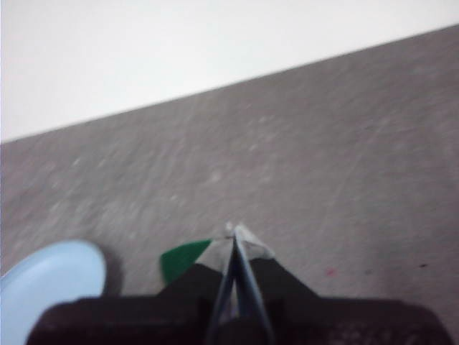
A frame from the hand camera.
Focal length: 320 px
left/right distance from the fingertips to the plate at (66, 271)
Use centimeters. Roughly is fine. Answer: Around 24 centimeters to the left.
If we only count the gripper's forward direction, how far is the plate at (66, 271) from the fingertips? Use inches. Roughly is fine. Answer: Looks like 10 inches.
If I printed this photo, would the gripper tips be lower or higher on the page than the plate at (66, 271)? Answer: The gripper tips are higher in the photo.
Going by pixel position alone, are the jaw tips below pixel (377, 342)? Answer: No.
